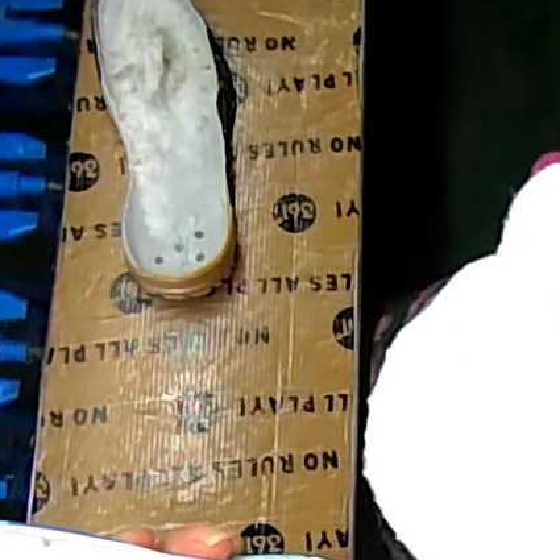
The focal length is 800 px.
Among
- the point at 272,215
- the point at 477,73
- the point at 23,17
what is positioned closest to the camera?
the point at 272,215

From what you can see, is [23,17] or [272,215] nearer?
[272,215]

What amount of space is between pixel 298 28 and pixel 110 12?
156mm

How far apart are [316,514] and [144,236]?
0.791 feet

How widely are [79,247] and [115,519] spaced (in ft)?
0.683

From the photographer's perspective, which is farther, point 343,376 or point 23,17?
point 23,17

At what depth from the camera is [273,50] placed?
678mm

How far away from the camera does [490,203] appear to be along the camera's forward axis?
54.94 inches

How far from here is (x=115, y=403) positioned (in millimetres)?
596

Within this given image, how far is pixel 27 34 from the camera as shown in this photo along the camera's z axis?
0.713 m

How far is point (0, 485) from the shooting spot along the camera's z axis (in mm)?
621

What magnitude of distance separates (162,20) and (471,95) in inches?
28.74

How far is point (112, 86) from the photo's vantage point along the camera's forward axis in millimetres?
632

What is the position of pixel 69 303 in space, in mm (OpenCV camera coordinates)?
(-162, 18, 619)

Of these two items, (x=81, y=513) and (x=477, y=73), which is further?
(x=477, y=73)

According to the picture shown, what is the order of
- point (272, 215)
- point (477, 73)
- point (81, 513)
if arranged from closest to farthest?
point (81, 513), point (272, 215), point (477, 73)

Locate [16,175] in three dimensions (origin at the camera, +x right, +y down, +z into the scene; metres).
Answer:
(-0.221, -0.087, 0.678)

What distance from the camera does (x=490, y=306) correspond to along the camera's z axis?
0.849ft

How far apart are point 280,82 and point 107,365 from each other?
0.271 m

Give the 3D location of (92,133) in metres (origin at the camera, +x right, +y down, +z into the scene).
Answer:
(-0.151, -0.118, 0.653)

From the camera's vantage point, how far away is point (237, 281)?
0.624 meters

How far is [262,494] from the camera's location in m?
0.583

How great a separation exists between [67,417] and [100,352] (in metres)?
0.053
